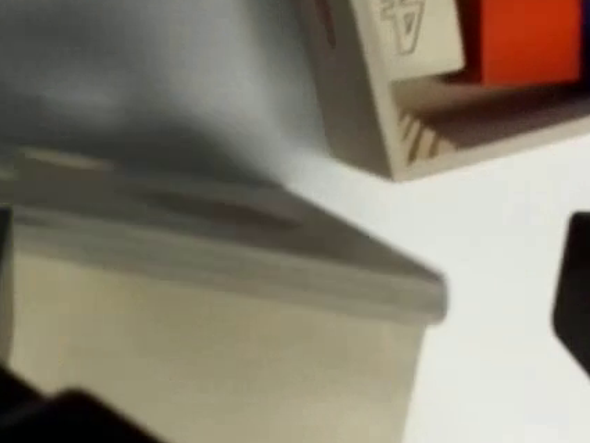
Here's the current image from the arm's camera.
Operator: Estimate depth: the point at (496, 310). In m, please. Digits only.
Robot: 0.354
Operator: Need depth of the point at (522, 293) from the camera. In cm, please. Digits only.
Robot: 35.5
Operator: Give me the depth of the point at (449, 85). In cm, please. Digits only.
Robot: 32.1
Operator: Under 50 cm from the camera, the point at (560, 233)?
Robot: yep
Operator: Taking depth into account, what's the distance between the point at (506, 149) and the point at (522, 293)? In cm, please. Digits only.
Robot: 9.2
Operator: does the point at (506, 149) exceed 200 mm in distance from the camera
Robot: yep
